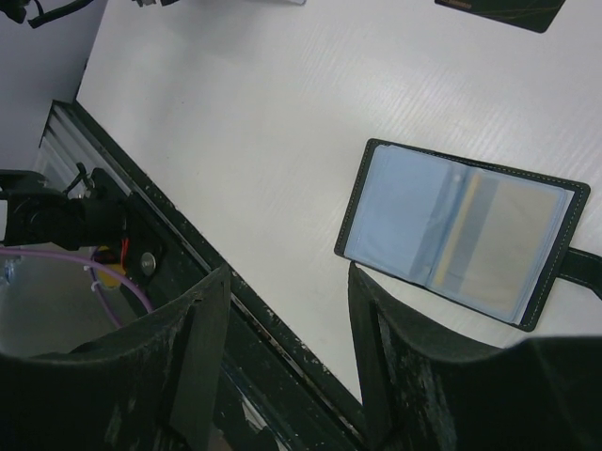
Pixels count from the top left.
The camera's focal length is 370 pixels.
### I need to know which is nearer the camera, the point at (105, 190) or the point at (518, 272).
the point at (518, 272)

### Next: the point at (382, 338) or the tan-gold credit card seen at (503, 258), which is closer to the camera?
the point at (382, 338)

### Does the point at (82, 432) sit beyond the 23 millimeters mark from the camera?
yep

### How far is the point at (117, 249) from me, looking through this camera? Use mm.
~503 millimeters

### Which of these two is further from the camera: the point at (47, 152), the point at (294, 54)?
the point at (47, 152)

